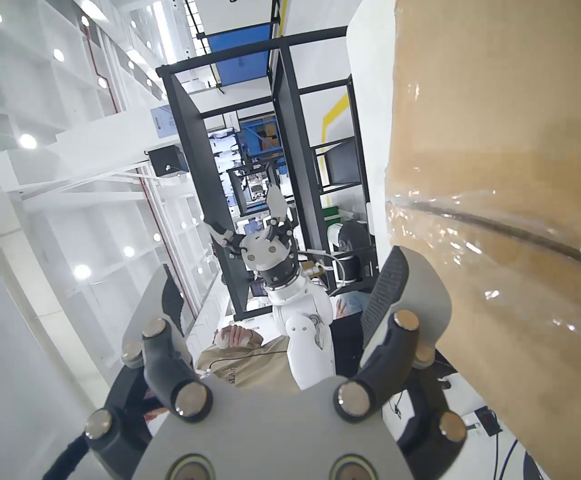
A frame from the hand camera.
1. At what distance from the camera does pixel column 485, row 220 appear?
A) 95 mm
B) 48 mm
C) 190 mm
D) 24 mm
A) 95 mm
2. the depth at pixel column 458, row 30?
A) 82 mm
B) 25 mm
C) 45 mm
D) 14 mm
A) 82 mm
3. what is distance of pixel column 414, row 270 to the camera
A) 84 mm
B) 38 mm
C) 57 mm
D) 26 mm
A) 84 mm
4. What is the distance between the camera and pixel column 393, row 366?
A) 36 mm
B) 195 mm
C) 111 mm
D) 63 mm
D) 63 mm
